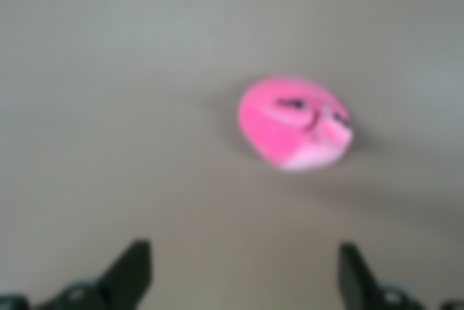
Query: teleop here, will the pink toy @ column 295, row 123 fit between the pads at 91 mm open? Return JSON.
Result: {"answer": false}
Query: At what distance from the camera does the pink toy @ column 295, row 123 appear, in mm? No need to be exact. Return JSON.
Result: {"answer_mm": 403}
